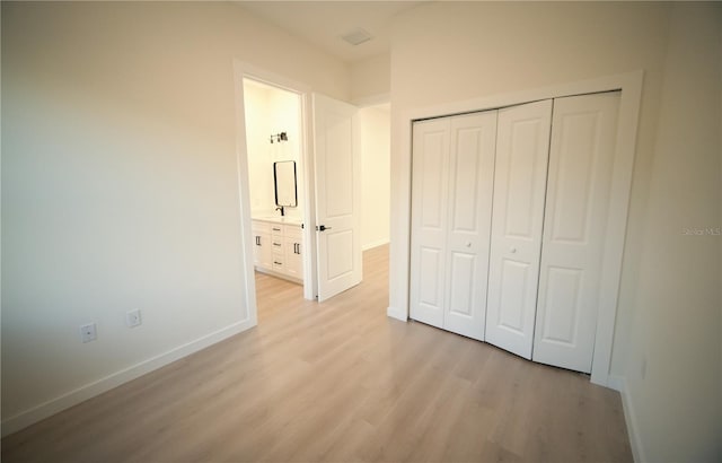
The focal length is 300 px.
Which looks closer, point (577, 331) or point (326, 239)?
point (577, 331)

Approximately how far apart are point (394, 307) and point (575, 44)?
2465 millimetres

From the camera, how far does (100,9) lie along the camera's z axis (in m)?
1.81

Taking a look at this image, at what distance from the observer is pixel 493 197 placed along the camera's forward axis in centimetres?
235

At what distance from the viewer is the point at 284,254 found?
414 cm

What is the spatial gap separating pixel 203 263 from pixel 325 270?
54.0 inches

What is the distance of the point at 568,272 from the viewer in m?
2.09

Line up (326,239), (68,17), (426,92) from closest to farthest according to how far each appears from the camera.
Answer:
(68,17) < (426,92) < (326,239)

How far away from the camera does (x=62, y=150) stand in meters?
1.75

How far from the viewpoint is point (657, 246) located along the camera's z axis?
5.22 ft

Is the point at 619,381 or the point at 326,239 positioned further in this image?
the point at 326,239

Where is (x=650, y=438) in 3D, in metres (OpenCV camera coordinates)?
(1.32, 0.94, 1.38)

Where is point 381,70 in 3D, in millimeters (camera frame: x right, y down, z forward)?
(236, -1816, 3434)

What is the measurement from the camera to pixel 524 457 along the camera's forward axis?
1.50 meters

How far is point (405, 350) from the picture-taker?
248 cm

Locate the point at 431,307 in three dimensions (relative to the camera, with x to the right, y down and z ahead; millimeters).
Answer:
(659, 711, 2840)

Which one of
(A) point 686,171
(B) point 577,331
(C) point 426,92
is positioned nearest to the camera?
(A) point 686,171

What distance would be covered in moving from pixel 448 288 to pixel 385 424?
1.31 m

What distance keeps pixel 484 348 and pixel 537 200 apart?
125cm

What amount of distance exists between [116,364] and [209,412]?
0.81 m

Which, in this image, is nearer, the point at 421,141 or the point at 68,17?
the point at 68,17

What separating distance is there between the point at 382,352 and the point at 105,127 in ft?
8.09

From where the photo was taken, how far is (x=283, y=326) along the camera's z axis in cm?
291
